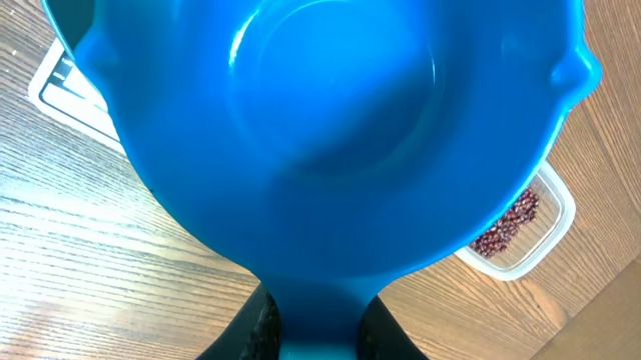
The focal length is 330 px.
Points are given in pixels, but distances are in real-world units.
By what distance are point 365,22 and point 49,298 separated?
1.095 ft

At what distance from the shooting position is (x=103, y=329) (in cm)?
30.3

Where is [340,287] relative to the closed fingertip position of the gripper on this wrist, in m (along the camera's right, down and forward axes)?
(0.005, -0.011, -0.027)

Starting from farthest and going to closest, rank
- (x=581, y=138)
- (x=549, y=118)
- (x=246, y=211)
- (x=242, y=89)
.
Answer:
(x=581, y=138) → (x=242, y=89) → (x=246, y=211) → (x=549, y=118)

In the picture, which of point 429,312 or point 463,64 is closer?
point 463,64

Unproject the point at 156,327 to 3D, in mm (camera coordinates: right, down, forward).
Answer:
(-165, 147, 322)

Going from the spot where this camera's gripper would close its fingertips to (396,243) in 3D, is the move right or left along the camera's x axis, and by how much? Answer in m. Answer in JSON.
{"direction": "right", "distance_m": 0.018}

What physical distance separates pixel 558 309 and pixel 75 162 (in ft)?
2.560

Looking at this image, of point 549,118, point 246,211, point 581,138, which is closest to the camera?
point 549,118

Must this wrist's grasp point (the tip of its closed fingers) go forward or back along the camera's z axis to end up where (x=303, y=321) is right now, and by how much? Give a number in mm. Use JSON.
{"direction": "back", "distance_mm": 21}

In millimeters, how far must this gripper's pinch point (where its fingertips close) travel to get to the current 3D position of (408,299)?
385

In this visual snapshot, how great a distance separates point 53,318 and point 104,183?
141 millimetres

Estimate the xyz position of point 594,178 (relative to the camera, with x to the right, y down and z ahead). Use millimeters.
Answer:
(393, -3, 464)

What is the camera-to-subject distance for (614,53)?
0.368 m

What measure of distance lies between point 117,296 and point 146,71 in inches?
11.55

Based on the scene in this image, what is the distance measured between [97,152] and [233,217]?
21.6 cm

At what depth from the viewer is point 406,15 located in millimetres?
95

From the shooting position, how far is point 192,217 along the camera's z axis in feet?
0.222

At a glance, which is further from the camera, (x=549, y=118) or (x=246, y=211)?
(x=246, y=211)

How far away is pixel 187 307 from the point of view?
32.4cm

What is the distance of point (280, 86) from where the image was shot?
104 millimetres

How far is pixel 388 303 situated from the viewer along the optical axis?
42.9 cm

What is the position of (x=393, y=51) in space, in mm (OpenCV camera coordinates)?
(22, -40, 99)

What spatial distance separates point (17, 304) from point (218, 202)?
0.309 m

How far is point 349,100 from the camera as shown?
0.340ft

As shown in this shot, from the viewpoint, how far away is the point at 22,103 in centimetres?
20.9

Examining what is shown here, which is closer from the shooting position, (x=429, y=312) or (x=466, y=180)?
(x=466, y=180)
